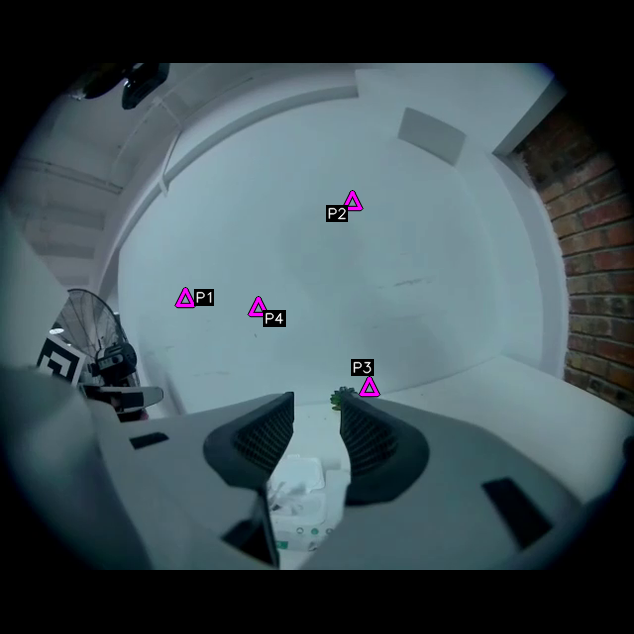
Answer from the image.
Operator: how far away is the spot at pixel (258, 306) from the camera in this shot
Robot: 44 centimetres
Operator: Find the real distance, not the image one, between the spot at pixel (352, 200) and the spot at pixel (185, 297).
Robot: 71 centimetres
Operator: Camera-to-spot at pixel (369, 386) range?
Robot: 39 centimetres
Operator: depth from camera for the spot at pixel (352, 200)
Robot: 36 centimetres
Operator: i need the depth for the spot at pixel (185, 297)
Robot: 50 centimetres
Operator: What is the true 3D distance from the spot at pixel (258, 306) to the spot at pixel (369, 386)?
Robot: 41 centimetres
